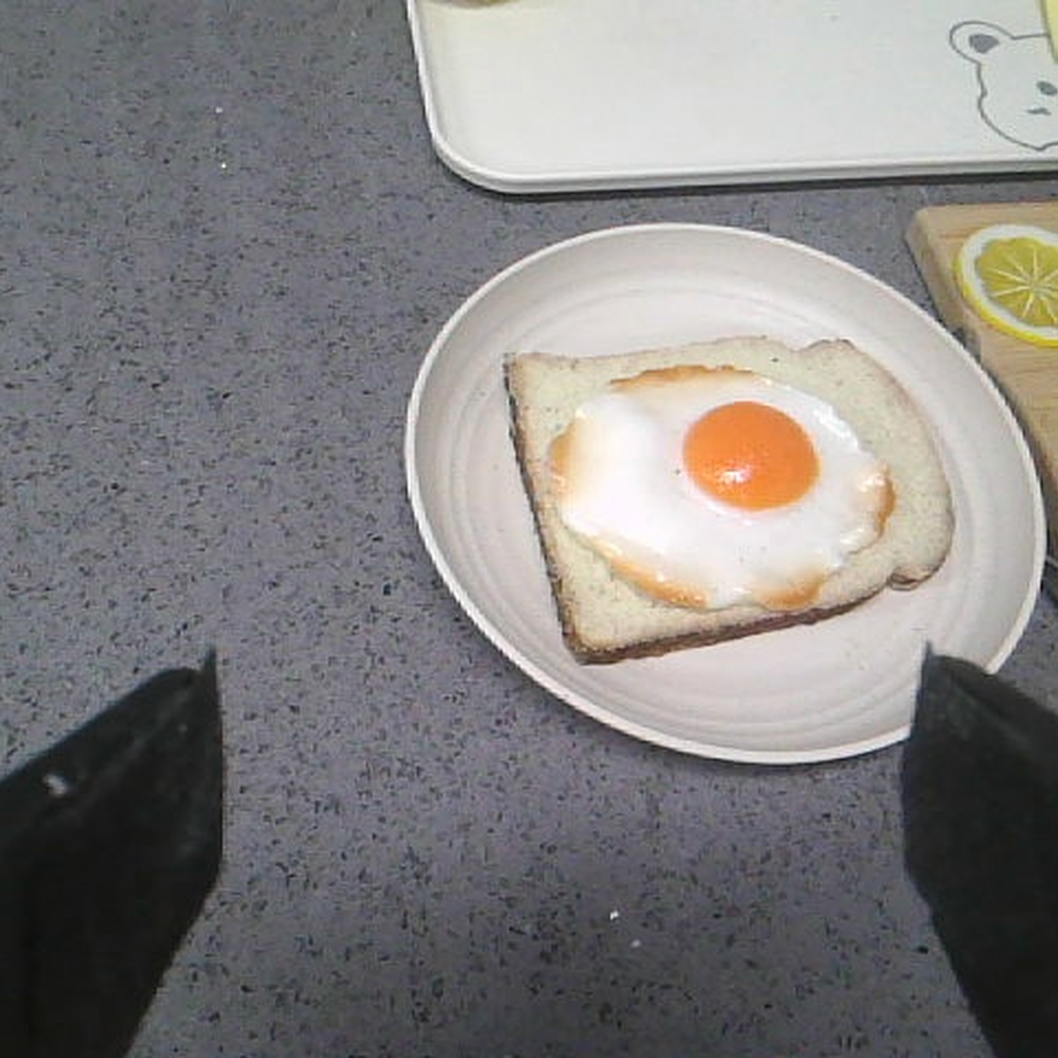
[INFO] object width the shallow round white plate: 0.196 meters
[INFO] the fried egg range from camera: 0.326 meters
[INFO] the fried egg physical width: 0.089 meters
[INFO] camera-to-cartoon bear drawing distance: 0.487 meters
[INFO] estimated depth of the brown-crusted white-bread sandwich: 0.306 meters
